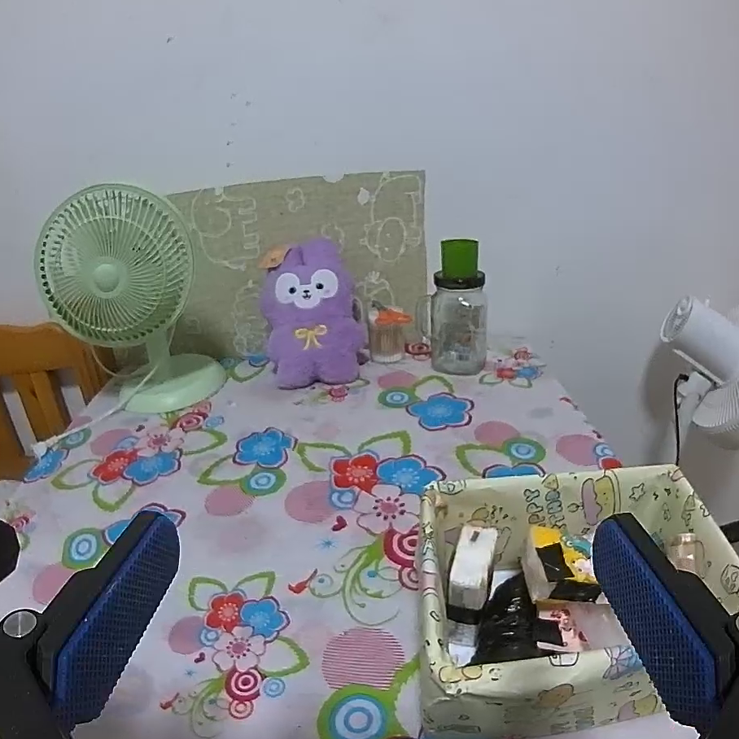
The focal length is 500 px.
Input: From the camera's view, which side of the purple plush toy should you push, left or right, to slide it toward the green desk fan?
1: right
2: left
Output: 1
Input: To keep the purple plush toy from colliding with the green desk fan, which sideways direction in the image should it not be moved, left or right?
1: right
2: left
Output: 2
